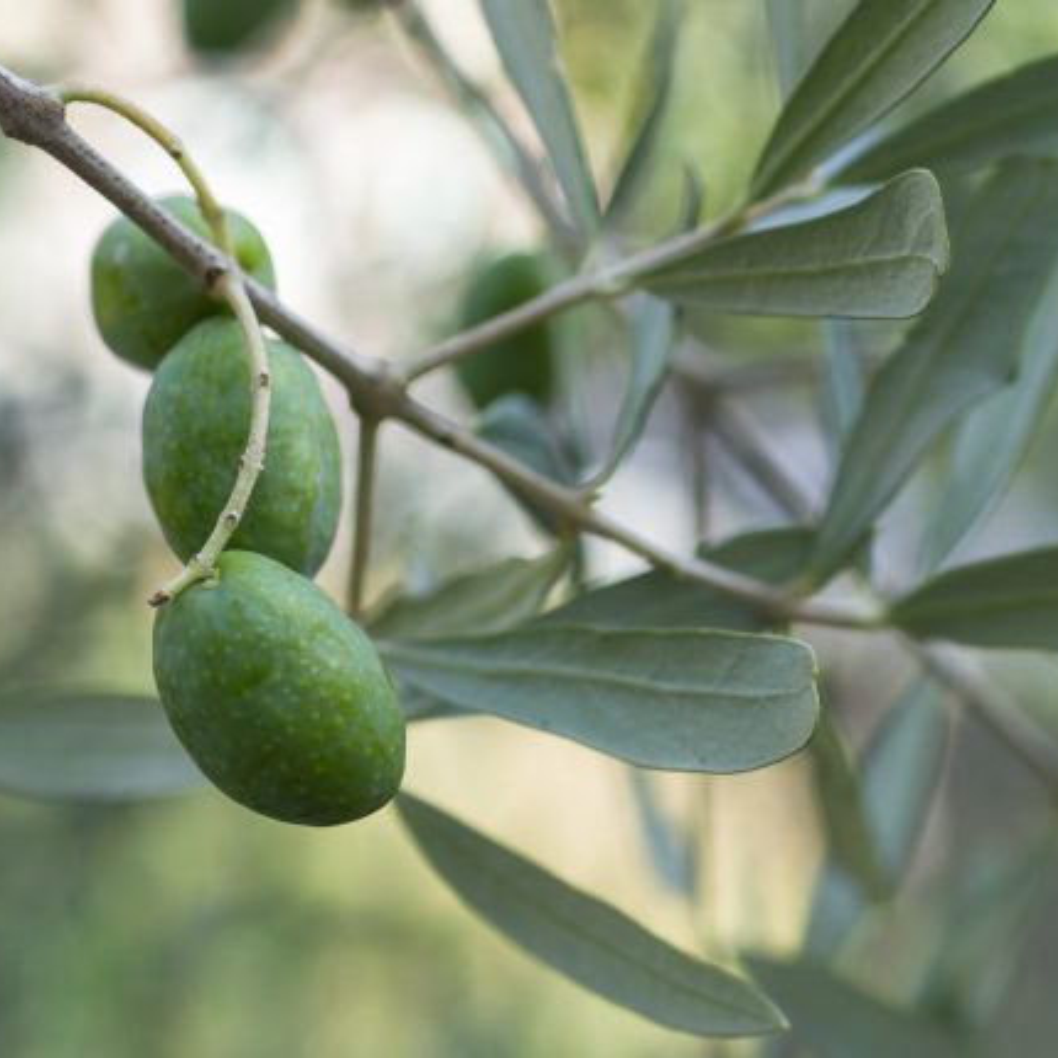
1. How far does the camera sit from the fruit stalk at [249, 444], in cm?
Around 22.0 centimeters.
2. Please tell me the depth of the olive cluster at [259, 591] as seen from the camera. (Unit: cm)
Estimated at 22.4 centimeters.
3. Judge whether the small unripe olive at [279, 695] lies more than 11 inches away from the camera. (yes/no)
No.
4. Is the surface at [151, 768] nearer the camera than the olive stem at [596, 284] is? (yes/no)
No.
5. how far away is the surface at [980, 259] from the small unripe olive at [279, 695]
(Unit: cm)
I'd say 7.8 centimeters.
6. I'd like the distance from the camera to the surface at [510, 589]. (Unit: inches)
The surface at [510, 589] sits about 10.7 inches away.
